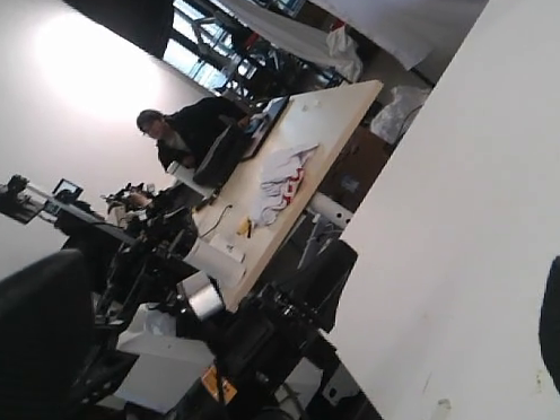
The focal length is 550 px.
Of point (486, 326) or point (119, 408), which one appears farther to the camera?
point (119, 408)

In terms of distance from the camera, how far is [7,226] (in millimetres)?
4005

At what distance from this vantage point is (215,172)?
2.564 meters

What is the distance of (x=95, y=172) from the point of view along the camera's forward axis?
415.6 cm

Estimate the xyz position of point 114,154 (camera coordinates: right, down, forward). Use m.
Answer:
(-1.221, -0.418, 4.189)

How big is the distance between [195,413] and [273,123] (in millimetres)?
1979

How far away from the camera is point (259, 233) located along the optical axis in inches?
61.09

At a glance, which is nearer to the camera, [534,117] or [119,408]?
[534,117]

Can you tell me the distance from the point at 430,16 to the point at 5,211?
5.583 feet

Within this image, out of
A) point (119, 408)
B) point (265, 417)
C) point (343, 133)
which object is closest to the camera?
point (265, 417)

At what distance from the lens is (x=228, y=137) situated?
260.8 centimetres

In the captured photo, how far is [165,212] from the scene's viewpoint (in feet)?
6.292

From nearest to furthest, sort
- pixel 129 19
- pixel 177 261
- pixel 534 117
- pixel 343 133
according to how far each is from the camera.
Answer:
1. pixel 534 117
2. pixel 343 133
3. pixel 177 261
4. pixel 129 19

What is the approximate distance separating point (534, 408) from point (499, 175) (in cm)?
30.7

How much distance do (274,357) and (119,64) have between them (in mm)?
4075

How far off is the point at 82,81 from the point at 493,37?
3.703 m

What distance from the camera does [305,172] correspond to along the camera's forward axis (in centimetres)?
151.1

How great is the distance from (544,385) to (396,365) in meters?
0.213

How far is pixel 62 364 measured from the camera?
11.4cm

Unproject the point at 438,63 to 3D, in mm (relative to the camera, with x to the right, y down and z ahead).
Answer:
(751, -692, 2563)

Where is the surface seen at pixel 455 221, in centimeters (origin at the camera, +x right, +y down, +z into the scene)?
(23.0, 1.6, 72.1)

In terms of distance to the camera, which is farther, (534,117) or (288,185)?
(288,185)

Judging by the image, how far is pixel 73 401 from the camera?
2060 mm
